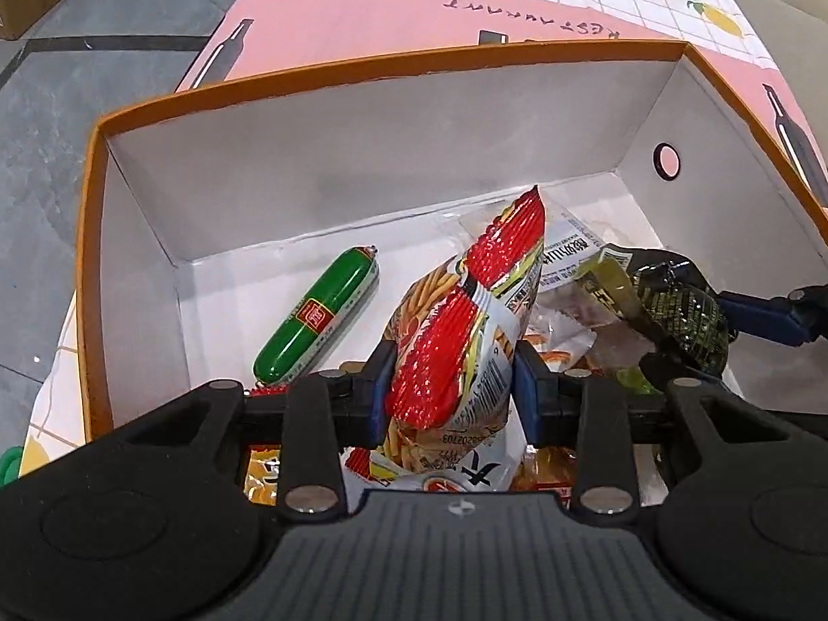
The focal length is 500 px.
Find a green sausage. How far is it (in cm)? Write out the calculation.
Position in the image: (351, 274)
Endpoints: (299, 301), (336, 330)
Size in the image = sqrt((336 - 299)^2 + (330 - 301)^2) = 47 px
Actual size: about 2.2 cm
Distance = focal length * actual size / size in the image = 500 * 2.2 / 47 = 23.4 cm
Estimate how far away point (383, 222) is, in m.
0.278
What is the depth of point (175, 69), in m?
0.880
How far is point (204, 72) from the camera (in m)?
0.331
